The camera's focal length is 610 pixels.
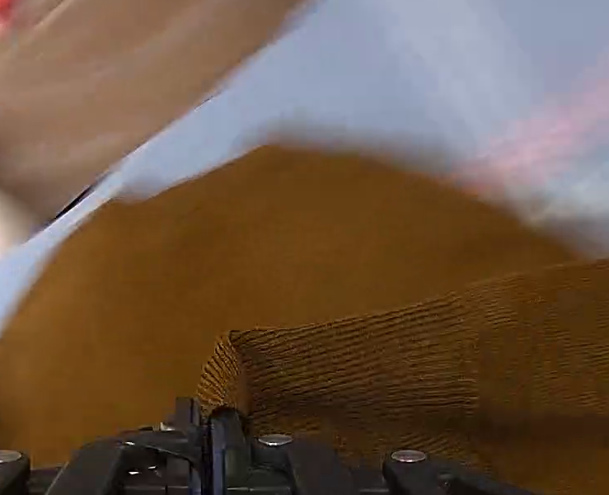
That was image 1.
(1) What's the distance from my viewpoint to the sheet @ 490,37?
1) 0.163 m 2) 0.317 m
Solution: 2
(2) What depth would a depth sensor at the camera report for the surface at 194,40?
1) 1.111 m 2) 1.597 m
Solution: 1
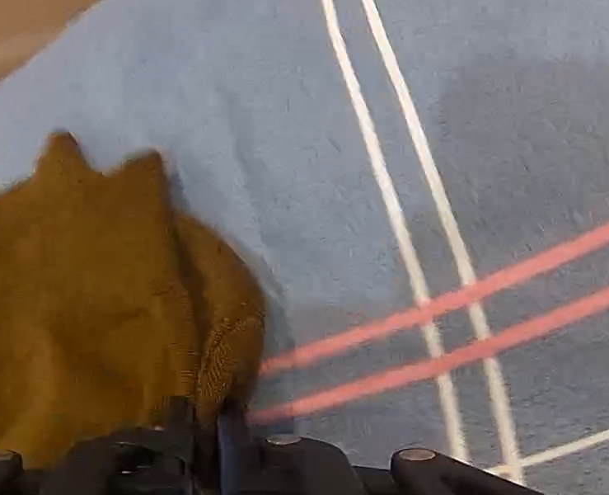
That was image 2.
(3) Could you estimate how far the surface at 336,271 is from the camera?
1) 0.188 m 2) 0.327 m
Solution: 1
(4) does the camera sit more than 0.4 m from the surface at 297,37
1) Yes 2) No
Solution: 2
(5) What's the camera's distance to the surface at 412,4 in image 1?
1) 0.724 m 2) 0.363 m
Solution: 2
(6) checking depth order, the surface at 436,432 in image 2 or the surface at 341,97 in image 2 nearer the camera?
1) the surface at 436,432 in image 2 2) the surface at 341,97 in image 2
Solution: 1
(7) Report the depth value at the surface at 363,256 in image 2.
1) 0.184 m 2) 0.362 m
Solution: 1
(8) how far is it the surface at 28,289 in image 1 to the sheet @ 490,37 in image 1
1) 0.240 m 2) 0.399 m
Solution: 2
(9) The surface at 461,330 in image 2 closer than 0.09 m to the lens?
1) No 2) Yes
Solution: 1
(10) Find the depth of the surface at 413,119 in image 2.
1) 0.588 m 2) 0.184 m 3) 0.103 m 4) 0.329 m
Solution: 2
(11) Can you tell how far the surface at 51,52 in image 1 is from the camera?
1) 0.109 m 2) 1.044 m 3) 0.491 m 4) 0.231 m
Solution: 2
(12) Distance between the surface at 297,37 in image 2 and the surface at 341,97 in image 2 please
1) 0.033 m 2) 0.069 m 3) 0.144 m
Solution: 1
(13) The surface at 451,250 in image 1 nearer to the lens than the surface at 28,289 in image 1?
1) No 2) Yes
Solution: 2
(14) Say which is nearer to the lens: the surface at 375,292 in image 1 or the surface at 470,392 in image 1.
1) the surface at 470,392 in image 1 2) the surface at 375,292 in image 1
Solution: 1
